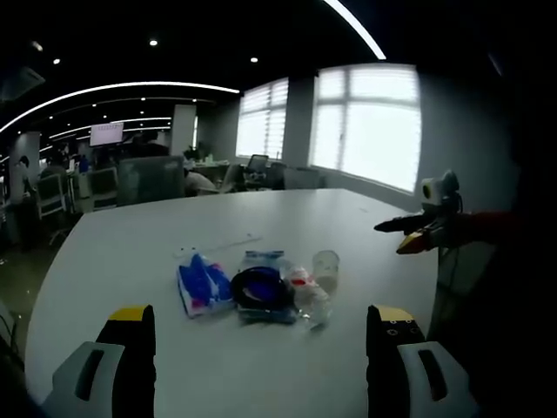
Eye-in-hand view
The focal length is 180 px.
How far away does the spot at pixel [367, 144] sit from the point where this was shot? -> ~223.3 centimeters
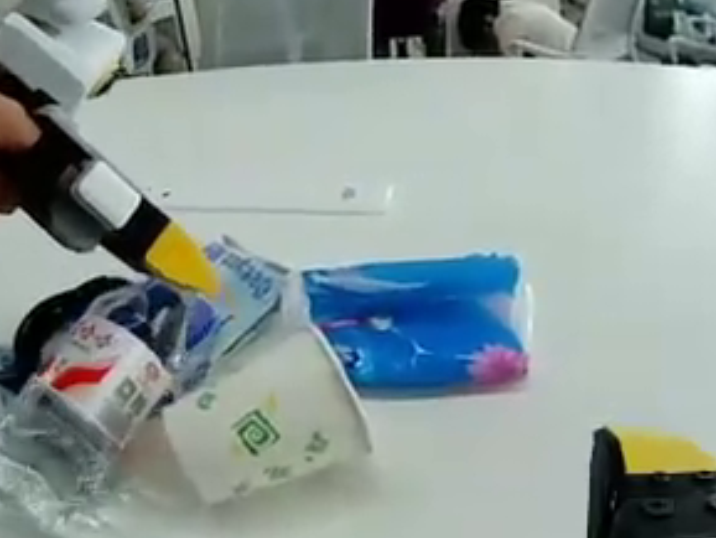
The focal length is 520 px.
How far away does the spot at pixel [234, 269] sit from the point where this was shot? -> ~38.8 centimeters
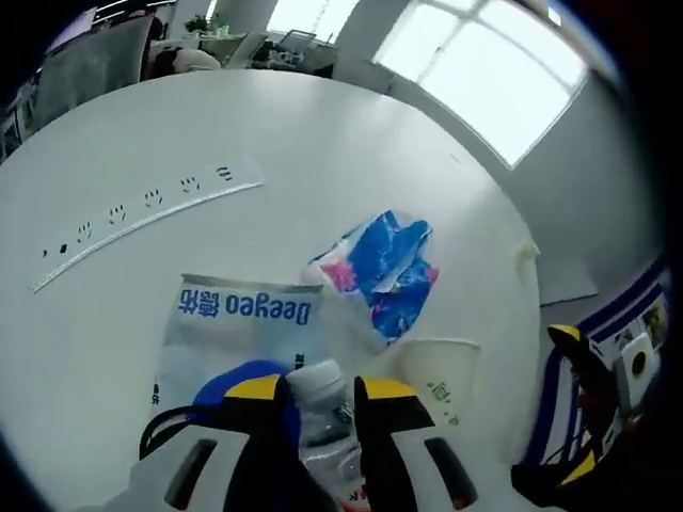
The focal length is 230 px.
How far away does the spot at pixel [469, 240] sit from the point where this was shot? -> ~33.6 centimeters
